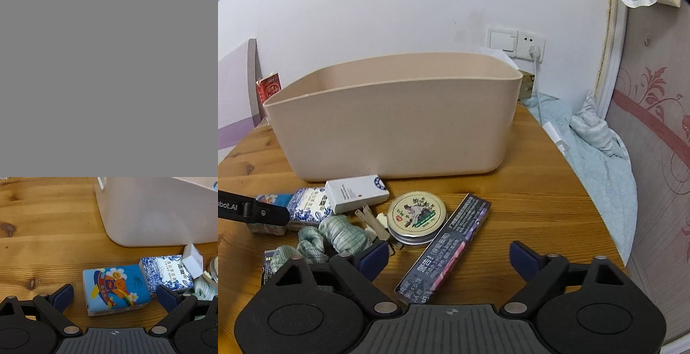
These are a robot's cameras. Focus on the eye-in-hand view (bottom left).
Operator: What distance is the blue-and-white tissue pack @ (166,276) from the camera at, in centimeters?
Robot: 16.6 cm
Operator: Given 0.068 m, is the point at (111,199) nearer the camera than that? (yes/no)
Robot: no
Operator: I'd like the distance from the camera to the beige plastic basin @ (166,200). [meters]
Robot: 0.123 m
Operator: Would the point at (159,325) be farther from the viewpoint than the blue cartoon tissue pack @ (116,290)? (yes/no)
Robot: no
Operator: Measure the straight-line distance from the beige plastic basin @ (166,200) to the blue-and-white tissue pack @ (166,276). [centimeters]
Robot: 8.7 cm
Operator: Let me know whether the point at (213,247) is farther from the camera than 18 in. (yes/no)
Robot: no
